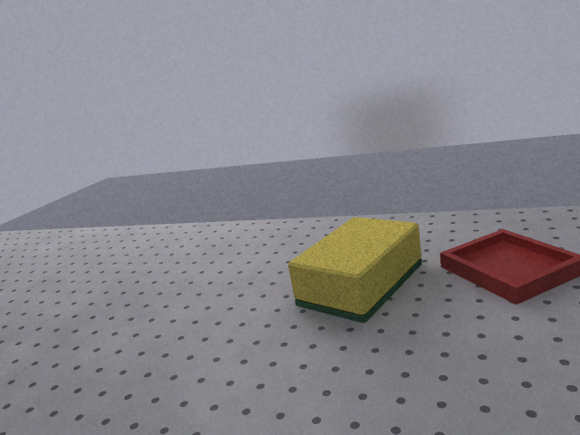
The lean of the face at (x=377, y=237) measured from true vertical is 90 degrees.
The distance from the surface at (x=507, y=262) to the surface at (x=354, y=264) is 13 cm.
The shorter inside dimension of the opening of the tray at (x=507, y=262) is 6 cm.
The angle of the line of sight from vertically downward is 71 degrees.
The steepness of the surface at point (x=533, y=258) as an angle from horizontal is 0 degrees.
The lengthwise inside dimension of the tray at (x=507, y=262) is 7 cm.
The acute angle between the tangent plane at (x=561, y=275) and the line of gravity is 0 degrees.
